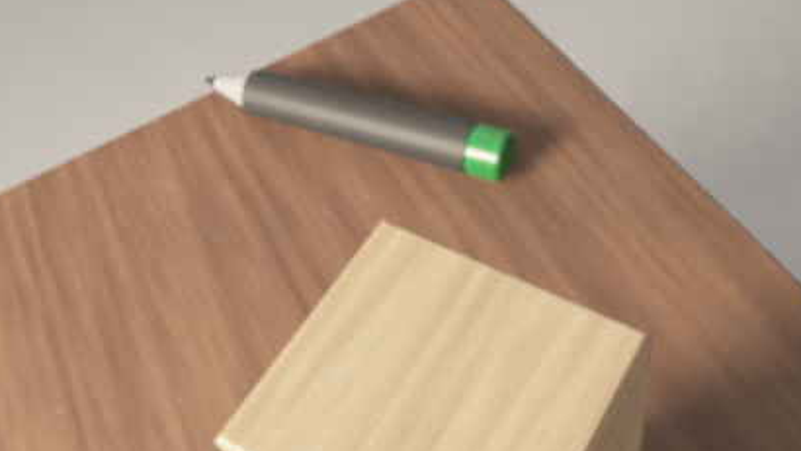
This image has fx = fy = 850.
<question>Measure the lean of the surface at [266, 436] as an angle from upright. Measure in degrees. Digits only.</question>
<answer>90</answer>
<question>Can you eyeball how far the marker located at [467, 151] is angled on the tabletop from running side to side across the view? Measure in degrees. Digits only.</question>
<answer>27</answer>
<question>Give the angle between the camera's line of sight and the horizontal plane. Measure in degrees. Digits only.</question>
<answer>52</answer>
